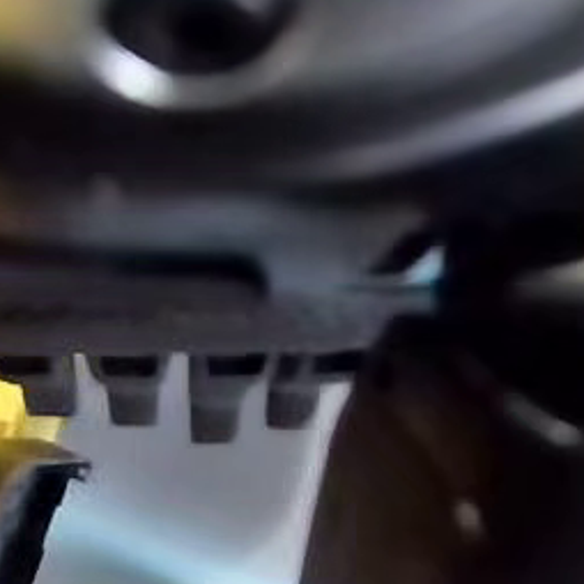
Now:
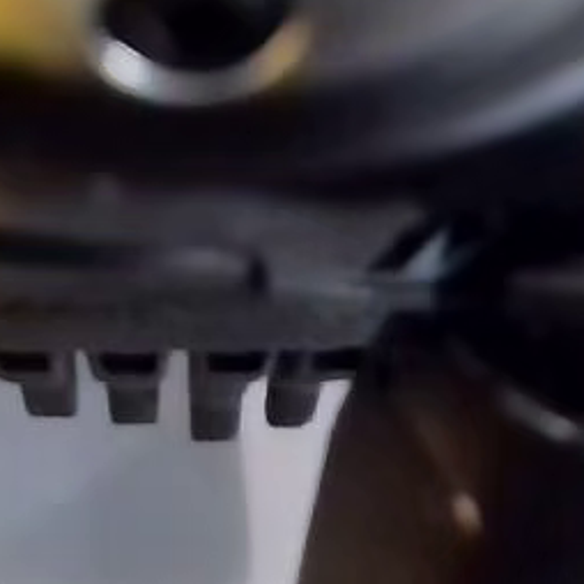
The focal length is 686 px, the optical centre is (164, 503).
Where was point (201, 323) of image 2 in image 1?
on the gripper
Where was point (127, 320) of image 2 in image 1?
on the gripper
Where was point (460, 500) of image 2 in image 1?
on the gripper
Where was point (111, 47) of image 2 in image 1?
moved
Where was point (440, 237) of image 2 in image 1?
on the gripper
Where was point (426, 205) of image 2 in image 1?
on the gripper
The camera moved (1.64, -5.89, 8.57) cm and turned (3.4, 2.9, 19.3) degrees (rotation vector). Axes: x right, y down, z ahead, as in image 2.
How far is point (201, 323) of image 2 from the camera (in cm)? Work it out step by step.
Same point in image 1: it moves with the camera, so can't triangulate
Estimated depth ≈ 6.6 cm
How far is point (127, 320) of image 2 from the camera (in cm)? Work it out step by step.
Same point in image 1: it moves with the camera, so can't triangulate
Estimated depth ≈ 6.5 cm
